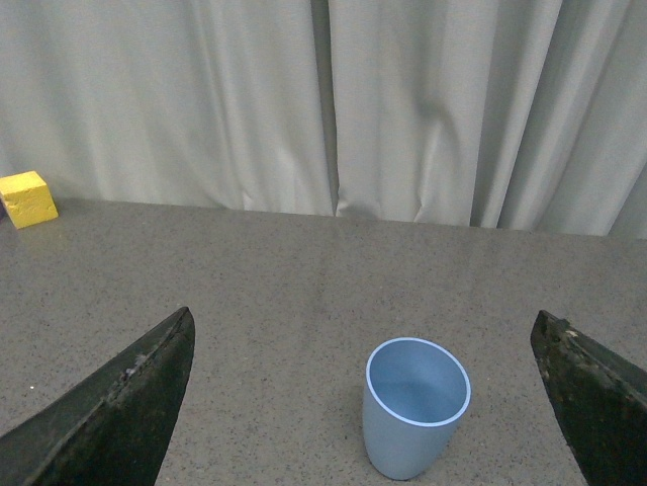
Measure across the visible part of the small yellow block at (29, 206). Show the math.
True span ~ 8.3 cm
Edges: (20, 174), (34, 224)
Span in pixels = sqrt((34 - 20)**2 + (224 - 174)**2) = 52 px
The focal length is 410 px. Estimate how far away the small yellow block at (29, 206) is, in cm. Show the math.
Depth = focal length * true span / span in pixels = 410 * 8.3 / 52 = 65.4 cm
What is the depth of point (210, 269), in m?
0.565
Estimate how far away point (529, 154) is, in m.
0.645
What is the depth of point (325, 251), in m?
0.624
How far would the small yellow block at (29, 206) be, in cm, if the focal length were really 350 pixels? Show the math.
Depth = focal length * true span / span in pixels = 350 * 8.3 / 52 = 55.9 cm
